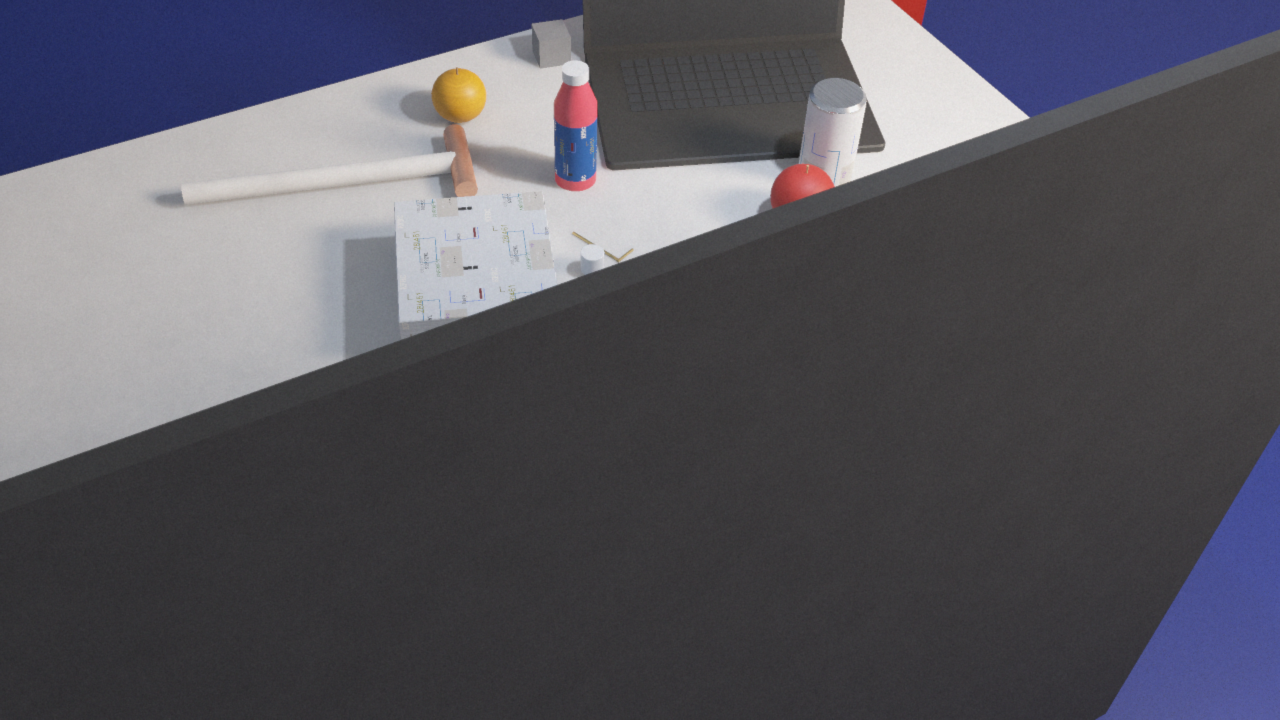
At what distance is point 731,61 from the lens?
69.51 inches

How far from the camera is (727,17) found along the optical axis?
69.64 inches

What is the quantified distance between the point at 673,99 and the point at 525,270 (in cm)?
41.0

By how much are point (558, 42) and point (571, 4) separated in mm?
1650

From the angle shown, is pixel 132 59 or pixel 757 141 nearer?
pixel 757 141

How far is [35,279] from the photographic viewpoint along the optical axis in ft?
4.813

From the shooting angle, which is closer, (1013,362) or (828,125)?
(1013,362)

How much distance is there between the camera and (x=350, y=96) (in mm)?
1708

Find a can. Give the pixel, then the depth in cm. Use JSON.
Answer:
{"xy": [833, 127], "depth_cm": 153.8}

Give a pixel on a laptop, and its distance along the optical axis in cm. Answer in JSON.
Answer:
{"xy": [712, 78], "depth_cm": 173.7}

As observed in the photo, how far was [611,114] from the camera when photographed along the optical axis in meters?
1.680

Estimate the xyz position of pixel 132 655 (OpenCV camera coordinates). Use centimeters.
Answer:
(-30.1, 17.5, 79.2)

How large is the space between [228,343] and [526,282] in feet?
1.057

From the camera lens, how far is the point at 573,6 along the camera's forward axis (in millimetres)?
3314

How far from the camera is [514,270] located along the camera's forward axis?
1.414 metres

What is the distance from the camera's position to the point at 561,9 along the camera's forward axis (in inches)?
130.06

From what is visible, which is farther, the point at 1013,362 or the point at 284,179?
the point at 284,179

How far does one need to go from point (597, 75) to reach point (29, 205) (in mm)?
705

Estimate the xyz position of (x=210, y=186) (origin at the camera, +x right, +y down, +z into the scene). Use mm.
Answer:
(-497, -201, 1545)
